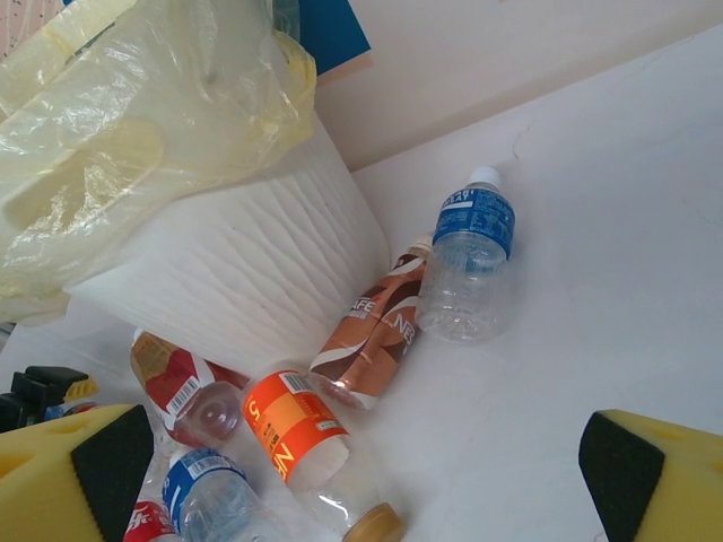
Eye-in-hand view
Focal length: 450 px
how far away is the loose yellow liner at [136, 113] from the camera in this shot
Use cm. -> 20.6
How far back from the lens is the blue-labelled bottle at [472, 254], in cm? -> 34.6
From the camera's viewpoint, is the spot at [34, 131] closer in than the spot at [353, 199]? -> Yes
The spot at [417, 506] and the spot at [87, 124]: which one is nearer to the camera? -> spot at [87, 124]
Let me know the depth of the spot at [225, 203]. Use cm. -> 26.3
Tell me the distance between the camera and the spot at [51, 32]. Use cm. -> 37.3
Does the spot at [168, 213] fall at a range of less than 10 centimeters from the camera? -> No
